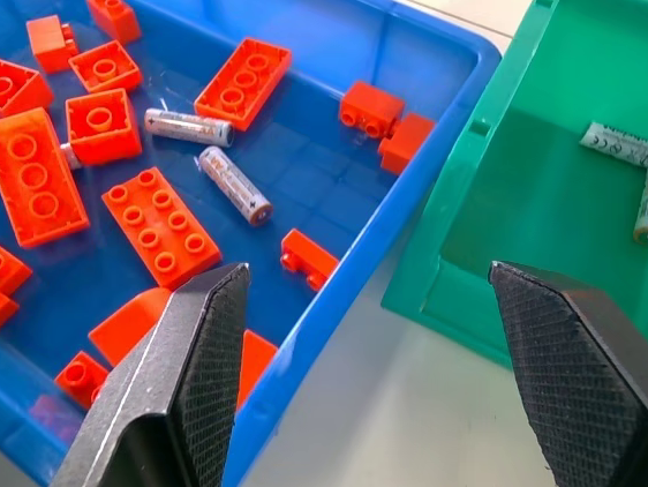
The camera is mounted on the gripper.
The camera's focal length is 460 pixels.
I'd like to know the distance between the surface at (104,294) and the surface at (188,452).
14.9 cm
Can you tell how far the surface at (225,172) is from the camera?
21.0 cm
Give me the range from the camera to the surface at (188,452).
5.9 cm
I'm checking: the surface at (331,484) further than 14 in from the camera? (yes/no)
No
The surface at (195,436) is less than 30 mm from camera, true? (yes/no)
No
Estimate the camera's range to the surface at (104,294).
18.8 cm
